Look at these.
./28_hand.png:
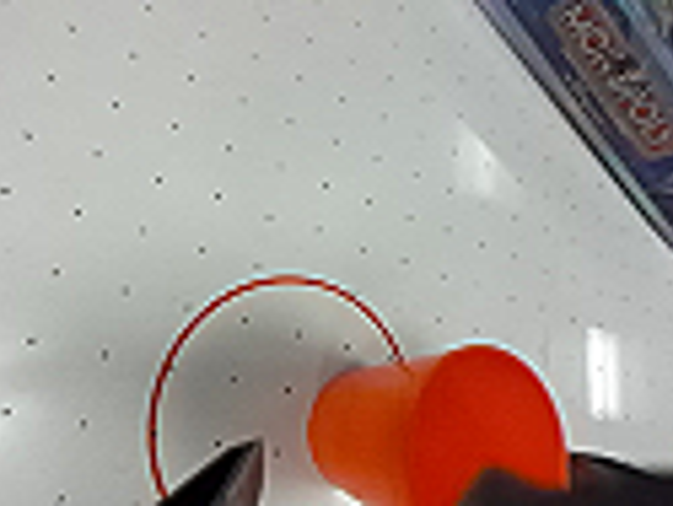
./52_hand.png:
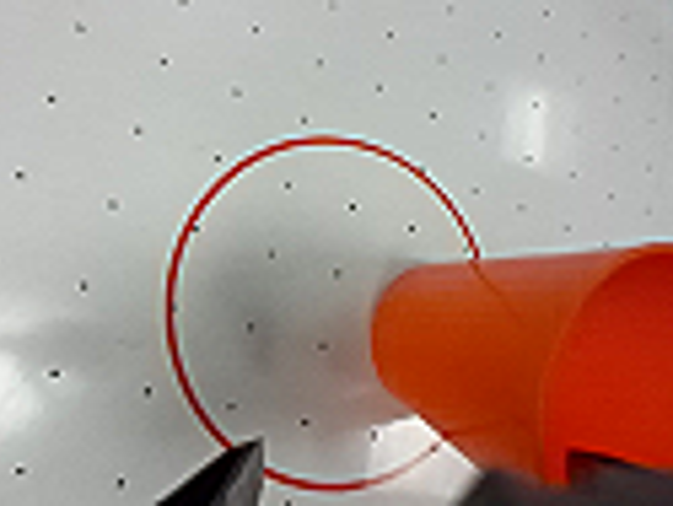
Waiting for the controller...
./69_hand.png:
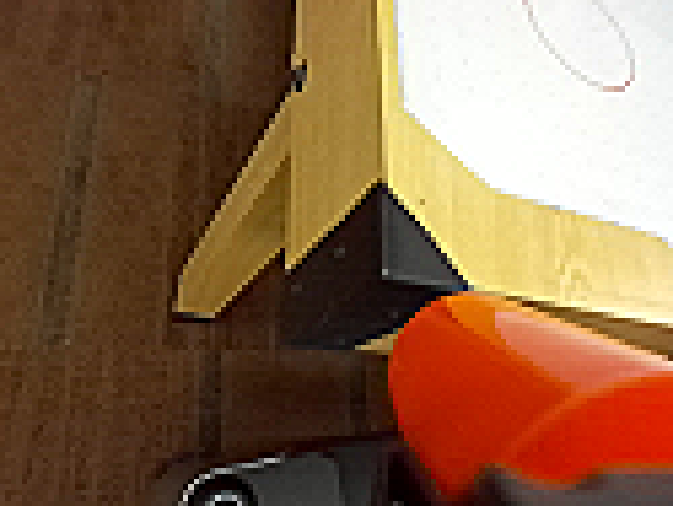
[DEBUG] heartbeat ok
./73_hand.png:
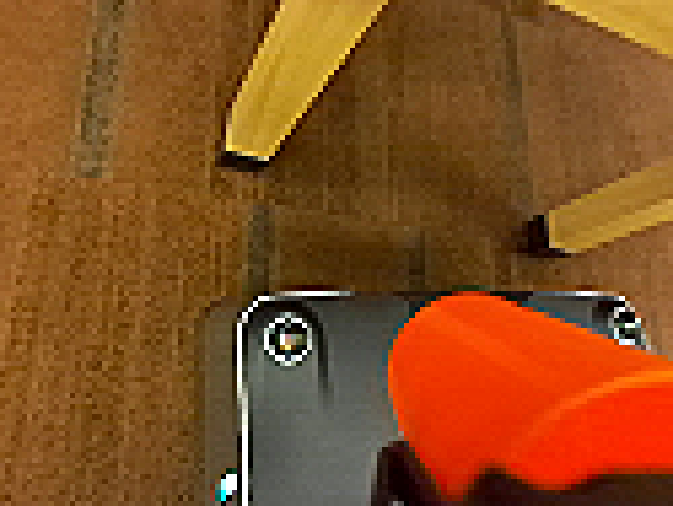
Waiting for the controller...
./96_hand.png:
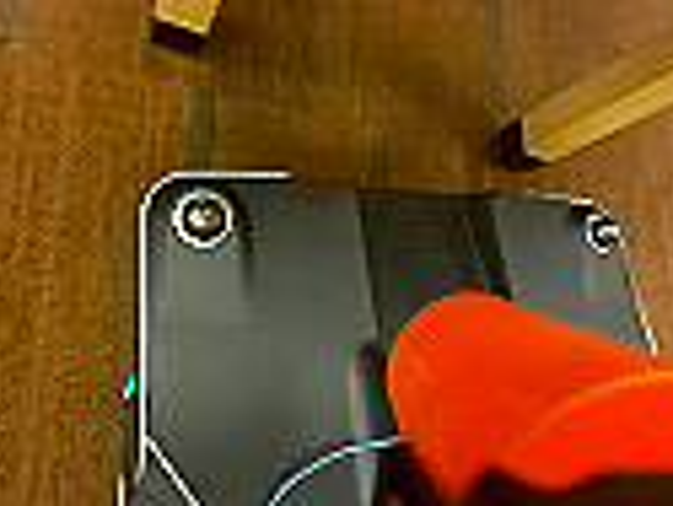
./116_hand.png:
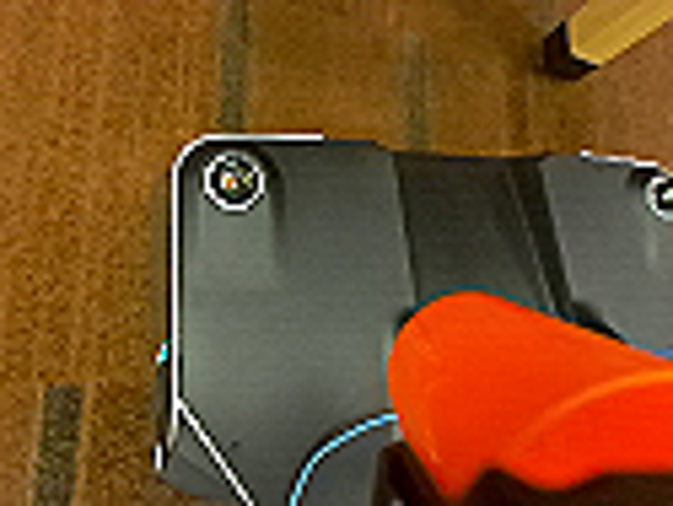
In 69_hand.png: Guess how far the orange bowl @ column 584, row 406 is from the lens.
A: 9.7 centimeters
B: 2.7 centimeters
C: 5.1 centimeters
A: 9.7 centimeters
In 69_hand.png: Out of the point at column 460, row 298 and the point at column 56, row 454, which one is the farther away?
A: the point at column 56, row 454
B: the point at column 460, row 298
A: the point at column 56, row 454
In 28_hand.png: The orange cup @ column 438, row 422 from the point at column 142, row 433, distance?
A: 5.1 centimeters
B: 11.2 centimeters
B: 11.2 centimeters
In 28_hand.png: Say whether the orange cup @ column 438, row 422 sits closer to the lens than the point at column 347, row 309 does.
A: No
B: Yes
B: Yes
